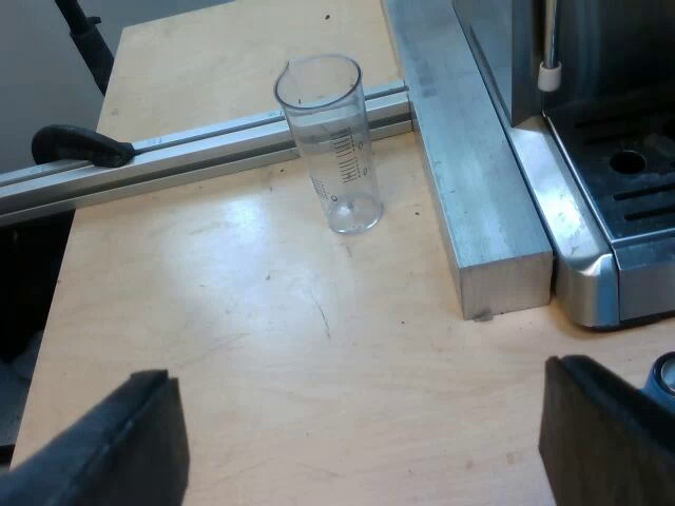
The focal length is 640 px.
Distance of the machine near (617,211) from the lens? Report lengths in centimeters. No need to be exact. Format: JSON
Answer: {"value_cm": 34}
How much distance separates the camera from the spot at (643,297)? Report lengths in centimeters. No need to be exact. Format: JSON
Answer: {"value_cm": 34}
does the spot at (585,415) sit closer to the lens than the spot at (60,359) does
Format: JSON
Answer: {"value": true}
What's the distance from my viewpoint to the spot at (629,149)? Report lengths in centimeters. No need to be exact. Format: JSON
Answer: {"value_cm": 37}
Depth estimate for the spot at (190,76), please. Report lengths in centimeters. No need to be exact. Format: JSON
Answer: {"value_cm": 62}
